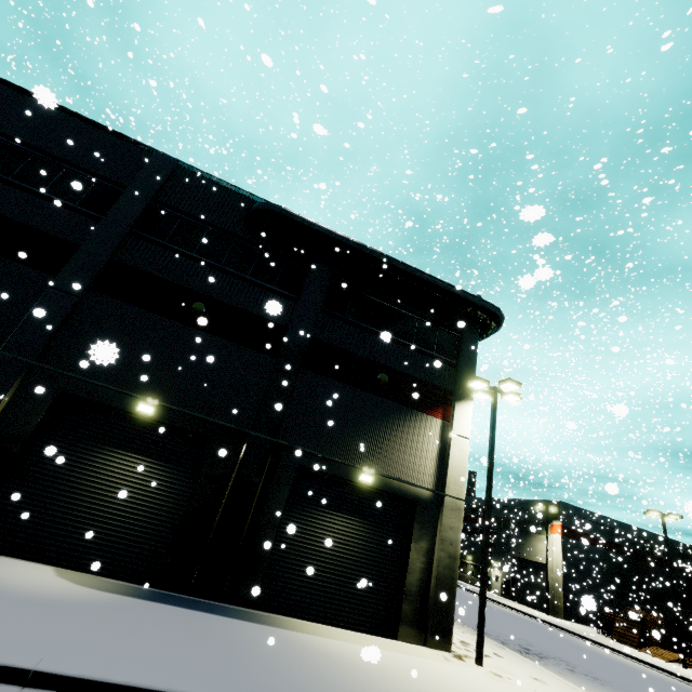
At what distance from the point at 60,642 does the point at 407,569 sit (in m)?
10.1

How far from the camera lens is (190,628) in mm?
7898

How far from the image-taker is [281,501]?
11930mm

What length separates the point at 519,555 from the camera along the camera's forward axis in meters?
40.8

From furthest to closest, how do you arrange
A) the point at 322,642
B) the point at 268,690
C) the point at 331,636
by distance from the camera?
the point at 331,636, the point at 322,642, the point at 268,690

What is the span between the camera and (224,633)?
817 cm

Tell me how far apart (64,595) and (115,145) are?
16.1 metres

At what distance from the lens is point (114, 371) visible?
11648mm

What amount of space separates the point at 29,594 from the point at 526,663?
53.7ft

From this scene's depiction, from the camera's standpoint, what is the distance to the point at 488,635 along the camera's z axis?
18.0 m

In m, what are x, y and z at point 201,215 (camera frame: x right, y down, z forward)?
(-5.87, -5.30, 14.06)

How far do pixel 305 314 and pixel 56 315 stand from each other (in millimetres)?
8488

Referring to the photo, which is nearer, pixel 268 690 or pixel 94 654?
pixel 94 654

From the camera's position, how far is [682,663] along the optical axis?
23859 millimetres

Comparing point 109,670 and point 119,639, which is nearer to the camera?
point 109,670

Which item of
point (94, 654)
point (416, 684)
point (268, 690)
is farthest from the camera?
point (416, 684)

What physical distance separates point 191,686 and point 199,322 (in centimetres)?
590

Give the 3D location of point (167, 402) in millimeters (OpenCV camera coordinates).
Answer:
(-6125, 1943, 11844)

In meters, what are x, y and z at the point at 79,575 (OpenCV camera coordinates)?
(-7.10, 6.12, 9.22)

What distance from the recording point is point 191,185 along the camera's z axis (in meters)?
15.2

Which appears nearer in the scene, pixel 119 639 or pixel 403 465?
pixel 119 639

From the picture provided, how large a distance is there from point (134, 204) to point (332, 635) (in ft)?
54.7

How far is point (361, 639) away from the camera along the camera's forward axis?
415 inches
